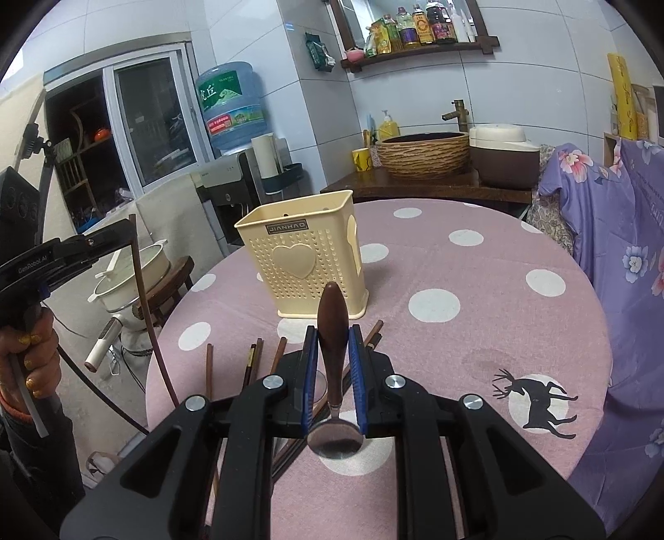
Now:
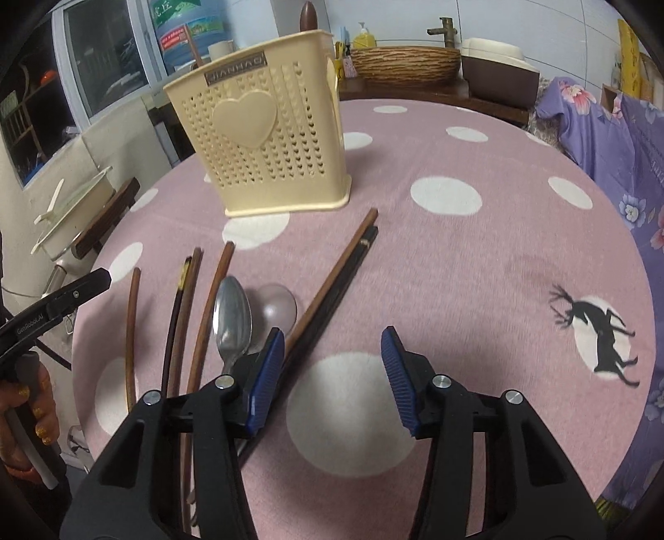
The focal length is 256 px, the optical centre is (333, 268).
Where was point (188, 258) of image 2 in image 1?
[253, 345]
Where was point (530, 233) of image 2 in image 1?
[492, 330]
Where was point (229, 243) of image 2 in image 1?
[283, 338]
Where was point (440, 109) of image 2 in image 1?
[449, 207]
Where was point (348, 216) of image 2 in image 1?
[363, 325]
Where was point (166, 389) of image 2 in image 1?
hidden
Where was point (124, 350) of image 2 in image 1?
hidden
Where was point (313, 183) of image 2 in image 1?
hidden
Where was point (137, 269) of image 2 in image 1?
[210, 344]
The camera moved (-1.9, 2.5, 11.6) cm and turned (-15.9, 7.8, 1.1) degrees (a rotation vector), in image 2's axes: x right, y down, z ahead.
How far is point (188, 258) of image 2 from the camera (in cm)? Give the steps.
In image 1: (253, 345)
Lens distortion: too large to triangulate
Estimated depth ≈ 21.1 cm
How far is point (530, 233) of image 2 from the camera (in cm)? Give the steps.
In image 1: (492, 330)
Lens distortion: too large to triangulate
Estimated depth ≈ 17.2 cm
